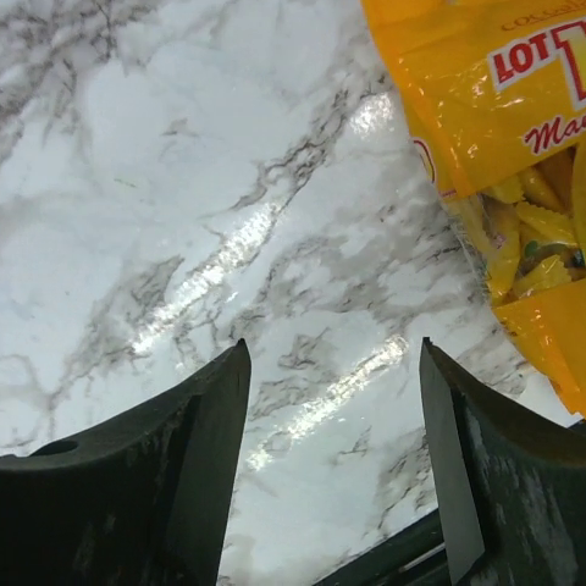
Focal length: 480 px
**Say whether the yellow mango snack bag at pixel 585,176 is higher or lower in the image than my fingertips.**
higher

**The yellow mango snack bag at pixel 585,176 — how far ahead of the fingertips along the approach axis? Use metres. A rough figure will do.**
0.05 metres

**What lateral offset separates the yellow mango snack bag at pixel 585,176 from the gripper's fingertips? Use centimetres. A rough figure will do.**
right: 8 centimetres

